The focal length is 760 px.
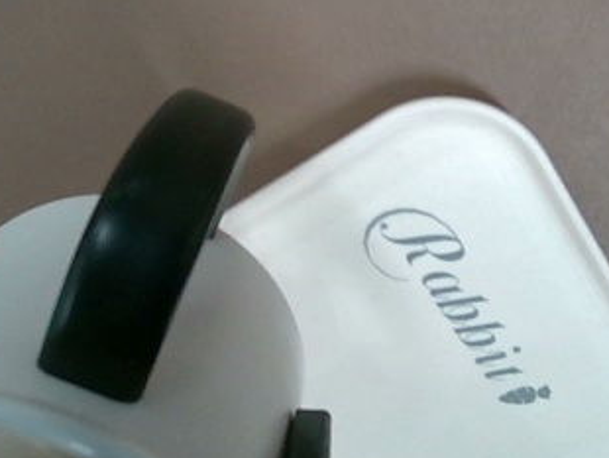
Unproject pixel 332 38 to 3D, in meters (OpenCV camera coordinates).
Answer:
(0.009, -0.057, 0.224)

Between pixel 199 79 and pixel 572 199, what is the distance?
0.401 ft

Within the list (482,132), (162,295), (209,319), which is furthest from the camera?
(482,132)

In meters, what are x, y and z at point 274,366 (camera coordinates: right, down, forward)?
(-0.006, 0.027, 0.154)

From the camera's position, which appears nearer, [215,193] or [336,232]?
[215,193]

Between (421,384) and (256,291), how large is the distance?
119 millimetres

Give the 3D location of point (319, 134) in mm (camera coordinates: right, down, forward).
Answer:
(5, -29, 234)

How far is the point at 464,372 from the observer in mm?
259

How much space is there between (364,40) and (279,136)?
39mm

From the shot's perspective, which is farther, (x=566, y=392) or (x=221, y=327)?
(x=566, y=392)

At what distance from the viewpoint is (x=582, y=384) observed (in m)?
0.26

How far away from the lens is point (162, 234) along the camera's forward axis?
0.348 feet

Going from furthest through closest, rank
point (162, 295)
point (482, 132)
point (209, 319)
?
point (482, 132) > point (209, 319) > point (162, 295)

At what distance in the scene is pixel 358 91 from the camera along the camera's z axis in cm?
22.9

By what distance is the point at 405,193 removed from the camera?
0.24 m

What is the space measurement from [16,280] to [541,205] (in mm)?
159

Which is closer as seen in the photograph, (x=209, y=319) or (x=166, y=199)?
(x=166, y=199)

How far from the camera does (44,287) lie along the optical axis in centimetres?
13.2

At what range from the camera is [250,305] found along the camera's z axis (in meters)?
0.16

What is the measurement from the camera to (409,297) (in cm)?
25.0

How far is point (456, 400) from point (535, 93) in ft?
0.35

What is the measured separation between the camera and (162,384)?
0.12 m

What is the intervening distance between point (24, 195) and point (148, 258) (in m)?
0.16
